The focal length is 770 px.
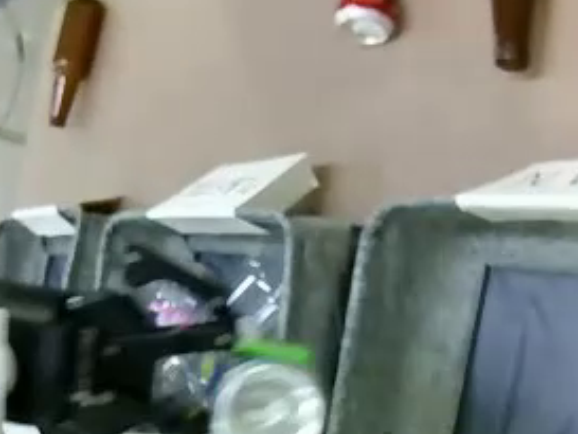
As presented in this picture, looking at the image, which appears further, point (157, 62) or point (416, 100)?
point (157, 62)

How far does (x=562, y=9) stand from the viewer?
0.526 metres

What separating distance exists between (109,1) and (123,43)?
132 mm

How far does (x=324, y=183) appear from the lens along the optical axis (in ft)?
2.310

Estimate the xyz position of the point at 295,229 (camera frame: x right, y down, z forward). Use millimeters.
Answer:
(5, 9, 570)

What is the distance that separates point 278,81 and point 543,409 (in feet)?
1.420

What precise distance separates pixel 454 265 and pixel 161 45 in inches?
23.40

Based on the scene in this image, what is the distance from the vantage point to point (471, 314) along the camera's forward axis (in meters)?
0.539

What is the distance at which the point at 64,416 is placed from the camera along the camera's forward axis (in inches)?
12.48

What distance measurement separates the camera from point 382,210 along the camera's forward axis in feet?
1.601

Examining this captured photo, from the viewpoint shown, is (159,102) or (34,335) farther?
(159,102)

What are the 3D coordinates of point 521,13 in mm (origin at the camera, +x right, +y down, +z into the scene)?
(170, -148, 531)

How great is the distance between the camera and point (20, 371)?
0.317m

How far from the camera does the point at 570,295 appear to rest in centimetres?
48.7

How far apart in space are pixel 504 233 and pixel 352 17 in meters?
0.242

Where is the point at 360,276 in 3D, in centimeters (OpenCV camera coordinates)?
(4.8, 3.8, 50.4)

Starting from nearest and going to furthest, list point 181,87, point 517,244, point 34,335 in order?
point 34,335 < point 517,244 < point 181,87

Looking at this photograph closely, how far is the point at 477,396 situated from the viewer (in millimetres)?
522

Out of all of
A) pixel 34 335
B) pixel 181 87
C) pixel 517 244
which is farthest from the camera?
pixel 181 87

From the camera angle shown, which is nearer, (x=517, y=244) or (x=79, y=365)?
(x=79, y=365)

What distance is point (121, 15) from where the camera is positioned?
3.672ft

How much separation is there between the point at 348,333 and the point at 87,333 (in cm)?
22.1

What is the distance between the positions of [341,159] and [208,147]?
0.219 metres
